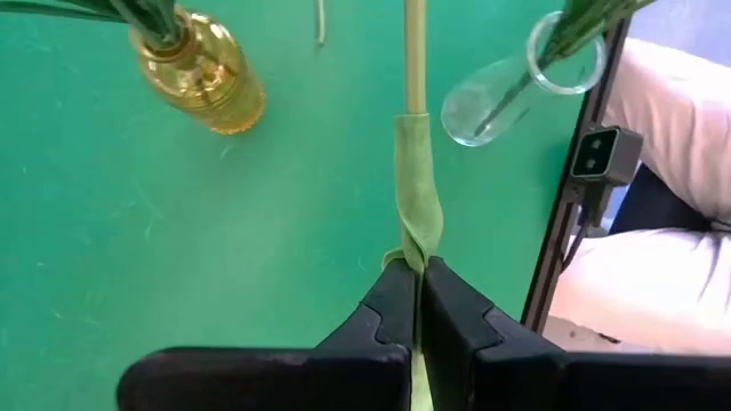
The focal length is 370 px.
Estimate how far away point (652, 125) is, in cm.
65.8
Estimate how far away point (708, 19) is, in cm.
117.3
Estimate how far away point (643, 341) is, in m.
0.650
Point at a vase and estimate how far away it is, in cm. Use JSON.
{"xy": [199, 73], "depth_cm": 21.6}
